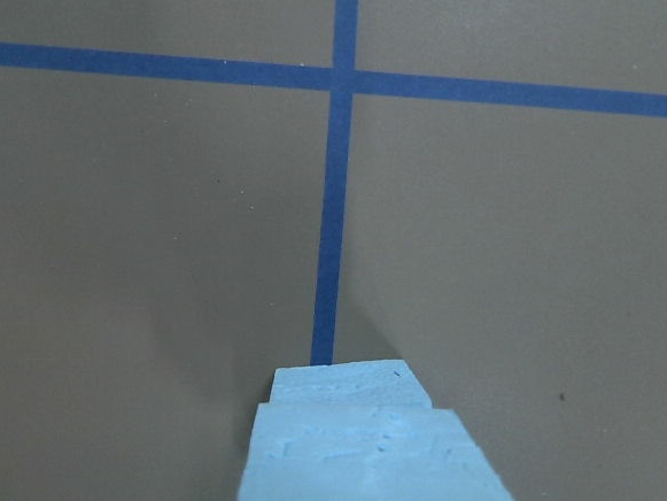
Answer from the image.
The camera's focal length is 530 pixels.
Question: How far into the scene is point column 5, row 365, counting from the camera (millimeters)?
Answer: 231 mm.

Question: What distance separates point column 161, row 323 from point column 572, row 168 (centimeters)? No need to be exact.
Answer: 20 cm.

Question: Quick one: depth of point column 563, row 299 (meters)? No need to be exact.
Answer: 0.25 m.

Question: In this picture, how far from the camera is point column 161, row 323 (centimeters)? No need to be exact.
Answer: 23 cm.

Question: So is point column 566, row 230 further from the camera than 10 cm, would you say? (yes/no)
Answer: Yes.

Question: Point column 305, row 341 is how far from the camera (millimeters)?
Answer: 239 mm.

